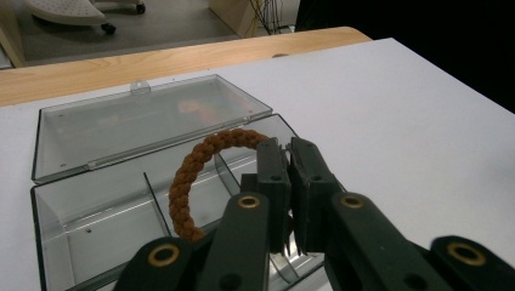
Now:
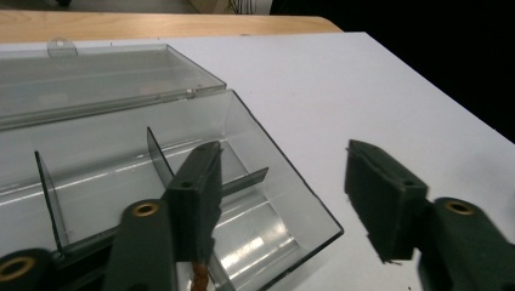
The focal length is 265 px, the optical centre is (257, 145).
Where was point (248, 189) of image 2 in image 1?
hidden
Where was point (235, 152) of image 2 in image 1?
hidden
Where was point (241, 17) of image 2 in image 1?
[273, 37]
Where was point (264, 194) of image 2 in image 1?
hidden
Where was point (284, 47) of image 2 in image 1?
[316, 64]
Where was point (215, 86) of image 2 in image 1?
[264, 112]
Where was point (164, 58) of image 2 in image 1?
[216, 88]
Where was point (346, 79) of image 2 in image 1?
[375, 88]
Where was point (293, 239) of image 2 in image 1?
hidden
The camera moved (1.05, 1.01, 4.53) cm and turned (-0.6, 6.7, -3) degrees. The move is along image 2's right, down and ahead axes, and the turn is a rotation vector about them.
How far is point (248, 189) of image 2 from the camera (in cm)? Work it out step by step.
Match in image 1: hidden, so can't triangulate
Estimated depth ≈ 18.9 cm
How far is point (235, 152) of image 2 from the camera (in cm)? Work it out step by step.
Match in image 1: hidden, so can't triangulate
Estimated depth ≈ 21.0 cm
